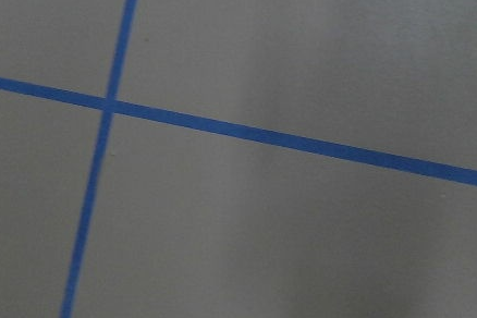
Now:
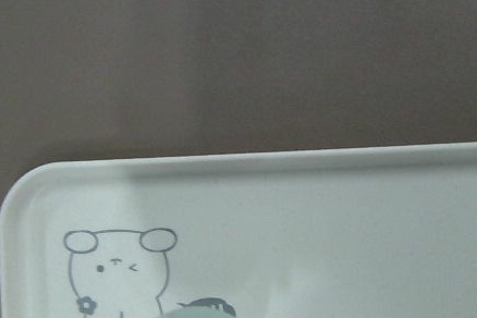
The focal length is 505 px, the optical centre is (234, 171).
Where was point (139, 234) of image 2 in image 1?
out of view
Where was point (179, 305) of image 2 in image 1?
out of view
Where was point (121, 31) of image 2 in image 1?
[232, 310]
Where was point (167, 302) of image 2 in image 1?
out of view
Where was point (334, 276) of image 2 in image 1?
out of view
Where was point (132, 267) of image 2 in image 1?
out of view
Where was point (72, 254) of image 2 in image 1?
out of view
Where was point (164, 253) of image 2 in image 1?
out of view
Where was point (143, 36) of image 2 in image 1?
out of view
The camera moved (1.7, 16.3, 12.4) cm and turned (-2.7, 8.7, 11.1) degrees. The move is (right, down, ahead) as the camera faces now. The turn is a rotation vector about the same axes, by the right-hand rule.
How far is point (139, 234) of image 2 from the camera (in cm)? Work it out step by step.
Match in image 1: out of view, so can't triangulate
Estimated depth ≈ 25.9 cm
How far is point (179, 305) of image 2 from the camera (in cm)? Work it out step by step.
Match in image 1: out of view, so can't triangulate
Estimated depth ≈ 25.9 cm
